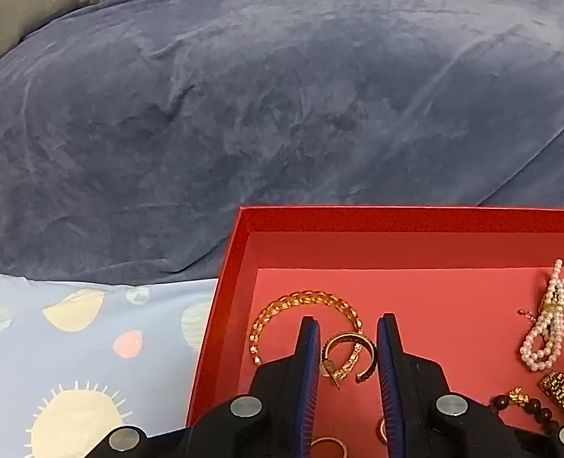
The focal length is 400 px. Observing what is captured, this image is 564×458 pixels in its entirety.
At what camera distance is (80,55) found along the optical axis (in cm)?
60.4

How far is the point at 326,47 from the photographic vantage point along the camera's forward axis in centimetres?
53.5

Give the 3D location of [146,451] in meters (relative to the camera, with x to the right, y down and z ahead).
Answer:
(-0.029, 0.045, 0.070)

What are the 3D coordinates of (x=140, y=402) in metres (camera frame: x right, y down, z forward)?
(-0.078, 0.089, 0.188)

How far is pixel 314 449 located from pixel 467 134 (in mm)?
522

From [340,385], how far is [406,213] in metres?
0.094

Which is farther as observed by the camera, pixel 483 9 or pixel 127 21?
pixel 127 21

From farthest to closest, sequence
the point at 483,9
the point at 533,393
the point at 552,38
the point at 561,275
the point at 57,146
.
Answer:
the point at 57,146
the point at 483,9
the point at 552,38
the point at 561,275
the point at 533,393

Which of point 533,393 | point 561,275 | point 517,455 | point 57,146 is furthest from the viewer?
point 57,146

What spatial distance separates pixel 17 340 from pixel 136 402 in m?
0.102

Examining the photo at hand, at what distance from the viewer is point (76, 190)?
27.98 inches

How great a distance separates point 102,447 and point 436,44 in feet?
1.976

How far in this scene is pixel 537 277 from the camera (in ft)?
0.681

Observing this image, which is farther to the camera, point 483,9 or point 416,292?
point 483,9

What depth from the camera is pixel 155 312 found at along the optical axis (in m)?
0.226

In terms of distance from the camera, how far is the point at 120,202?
719 mm

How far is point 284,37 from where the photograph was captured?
0.548 metres

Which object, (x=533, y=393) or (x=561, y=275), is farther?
(x=561, y=275)

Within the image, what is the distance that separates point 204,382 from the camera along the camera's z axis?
15.1 centimetres

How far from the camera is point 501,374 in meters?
0.173

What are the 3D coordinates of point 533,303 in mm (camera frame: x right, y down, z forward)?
(144, 44, 196)

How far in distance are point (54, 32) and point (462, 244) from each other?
90.1 cm

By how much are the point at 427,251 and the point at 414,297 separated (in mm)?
27
